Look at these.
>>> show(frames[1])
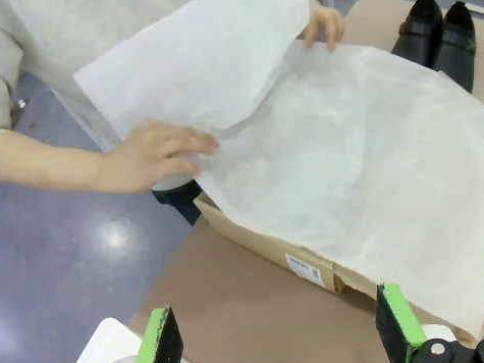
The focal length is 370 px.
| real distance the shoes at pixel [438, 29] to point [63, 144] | 2.41 m |
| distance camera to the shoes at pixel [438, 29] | 0.62 m |
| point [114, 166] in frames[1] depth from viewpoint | 0.42 m |
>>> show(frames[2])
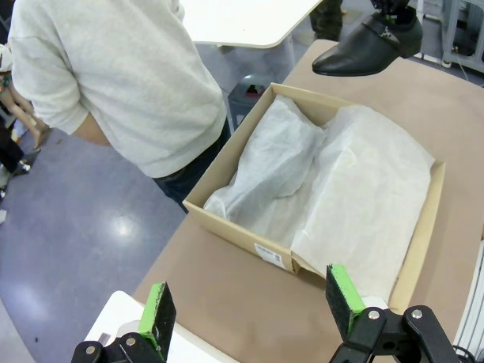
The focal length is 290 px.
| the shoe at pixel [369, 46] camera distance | 0.46 m |
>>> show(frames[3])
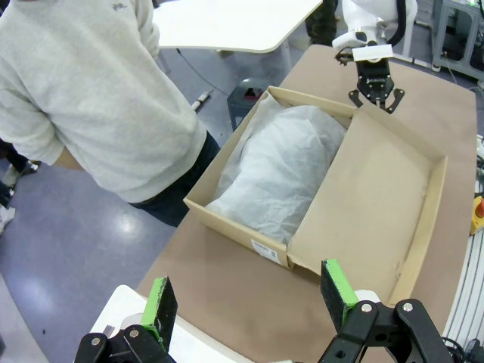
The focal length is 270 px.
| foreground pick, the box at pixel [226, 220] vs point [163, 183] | The box at pixel [226, 220] |
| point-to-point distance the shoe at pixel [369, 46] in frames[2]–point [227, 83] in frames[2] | 1.94 m |
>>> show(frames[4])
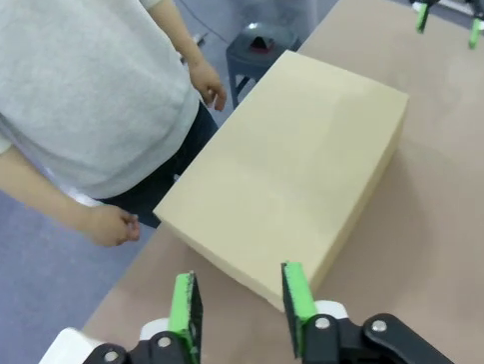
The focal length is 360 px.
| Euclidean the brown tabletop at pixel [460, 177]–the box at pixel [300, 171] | 0.30 m |
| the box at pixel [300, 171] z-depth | 0.45 m |
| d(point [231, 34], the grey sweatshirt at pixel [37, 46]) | 1.88 m |
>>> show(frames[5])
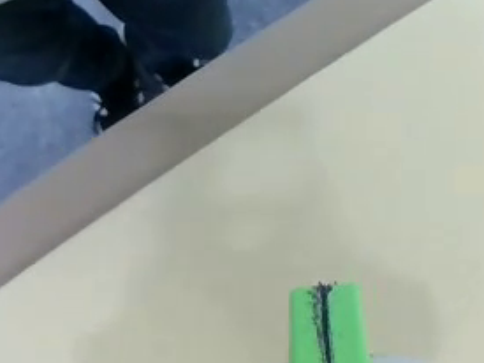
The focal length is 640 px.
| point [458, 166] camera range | 0.23 m |
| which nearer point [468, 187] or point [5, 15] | Point [468, 187] |
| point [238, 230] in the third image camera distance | 0.45 m |
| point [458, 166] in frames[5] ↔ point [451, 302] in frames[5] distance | 0.05 m |
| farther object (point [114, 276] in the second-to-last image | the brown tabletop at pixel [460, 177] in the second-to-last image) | Point [114, 276] in the second-to-last image |
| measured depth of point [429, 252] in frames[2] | 0.45 m |
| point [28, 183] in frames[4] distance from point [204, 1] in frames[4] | 2.27 m |
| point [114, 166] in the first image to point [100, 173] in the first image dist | 0.02 m |
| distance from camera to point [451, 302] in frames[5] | 0.23 m |
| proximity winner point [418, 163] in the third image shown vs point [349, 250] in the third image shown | Point [349, 250] in the third image shown |
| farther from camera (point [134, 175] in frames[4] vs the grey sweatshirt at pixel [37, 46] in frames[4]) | Point [134, 175] in frames[4] |
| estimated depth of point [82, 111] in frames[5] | 1.26 m |
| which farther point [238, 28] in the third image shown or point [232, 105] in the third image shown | Point [232, 105] in the third image shown |
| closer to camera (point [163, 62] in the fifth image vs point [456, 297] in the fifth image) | Point [456, 297] in the fifth image |
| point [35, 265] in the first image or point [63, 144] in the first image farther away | Point [63, 144] in the first image |
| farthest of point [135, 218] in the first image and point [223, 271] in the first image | Point [135, 218] in the first image |
